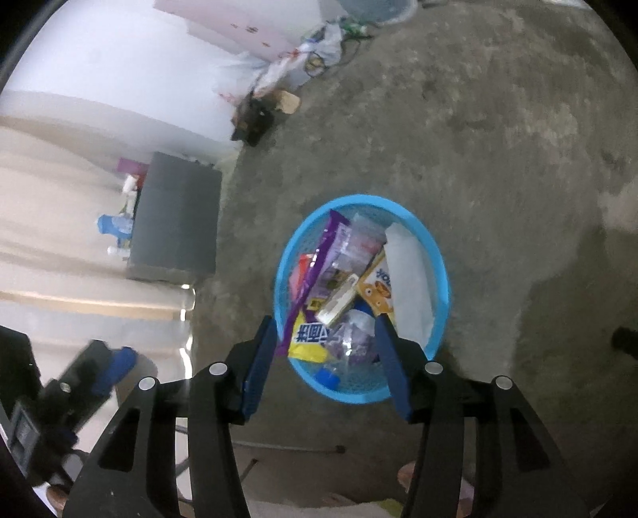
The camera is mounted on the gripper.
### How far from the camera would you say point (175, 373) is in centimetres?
About 110.6 cm.

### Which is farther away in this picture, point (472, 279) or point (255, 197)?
Point (255, 197).

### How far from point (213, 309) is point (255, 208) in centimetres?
About 49.2 cm.

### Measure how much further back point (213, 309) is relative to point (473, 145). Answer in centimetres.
About 63.1 cm.

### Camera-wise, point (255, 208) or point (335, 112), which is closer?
Point (335, 112).

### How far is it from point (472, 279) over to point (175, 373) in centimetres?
About 144.2 cm.

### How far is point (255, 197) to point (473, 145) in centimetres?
About 75.2 cm.

